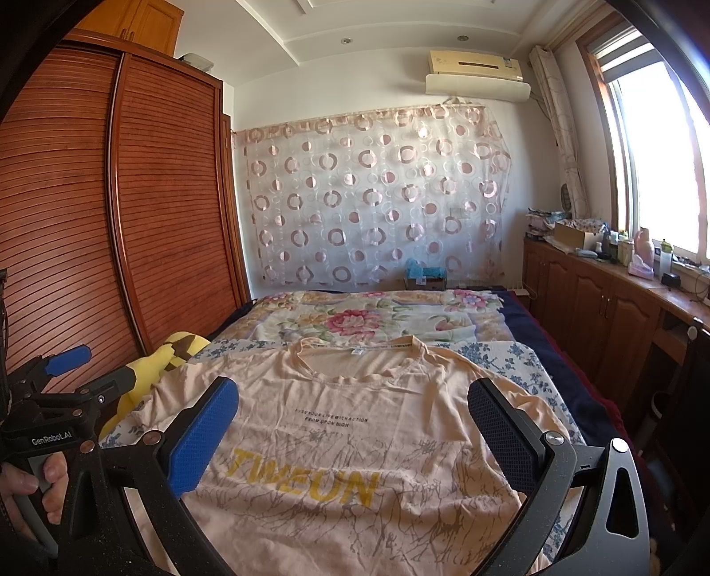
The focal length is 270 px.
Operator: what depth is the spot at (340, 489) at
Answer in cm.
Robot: 23.0
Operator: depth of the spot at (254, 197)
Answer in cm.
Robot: 217.7
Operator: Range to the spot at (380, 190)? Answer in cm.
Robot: 200.2
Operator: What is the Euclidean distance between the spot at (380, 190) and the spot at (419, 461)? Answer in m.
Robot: 2.049
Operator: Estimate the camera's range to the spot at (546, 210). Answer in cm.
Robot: 177.7
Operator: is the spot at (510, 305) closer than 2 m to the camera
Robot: yes
